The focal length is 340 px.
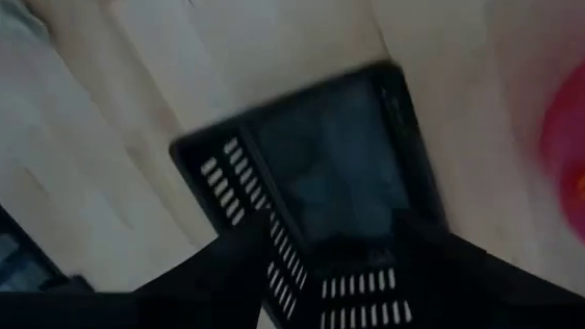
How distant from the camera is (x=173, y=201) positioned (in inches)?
9.65

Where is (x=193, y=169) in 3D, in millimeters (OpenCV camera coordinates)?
(-47, 2, 163)

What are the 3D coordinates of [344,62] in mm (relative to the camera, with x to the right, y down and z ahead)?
(27, -53, 179)

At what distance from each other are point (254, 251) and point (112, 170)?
0.204 m

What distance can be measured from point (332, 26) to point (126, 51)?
0.122 m

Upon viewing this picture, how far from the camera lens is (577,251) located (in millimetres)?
200

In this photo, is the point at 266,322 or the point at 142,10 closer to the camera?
the point at 142,10

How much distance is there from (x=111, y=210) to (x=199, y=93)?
128 millimetres

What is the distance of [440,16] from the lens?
0.161 metres

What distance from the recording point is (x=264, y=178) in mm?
215

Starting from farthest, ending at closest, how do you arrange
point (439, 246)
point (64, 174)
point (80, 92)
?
point (64, 174) → point (80, 92) → point (439, 246)

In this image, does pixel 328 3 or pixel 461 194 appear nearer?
pixel 328 3

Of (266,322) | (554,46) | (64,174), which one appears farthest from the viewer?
(266,322)

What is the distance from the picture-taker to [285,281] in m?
0.210

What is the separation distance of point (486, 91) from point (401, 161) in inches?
2.22

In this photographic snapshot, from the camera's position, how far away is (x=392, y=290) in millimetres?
210

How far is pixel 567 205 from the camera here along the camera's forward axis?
0.167 meters

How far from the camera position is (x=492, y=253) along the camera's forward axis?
0.212 meters

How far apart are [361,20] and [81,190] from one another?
23.2 cm

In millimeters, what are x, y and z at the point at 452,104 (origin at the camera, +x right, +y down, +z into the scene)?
(84, -31, 178)

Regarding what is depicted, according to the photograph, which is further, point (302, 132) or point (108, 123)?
point (108, 123)

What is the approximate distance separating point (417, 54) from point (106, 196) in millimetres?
234

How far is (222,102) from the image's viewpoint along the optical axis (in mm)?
203
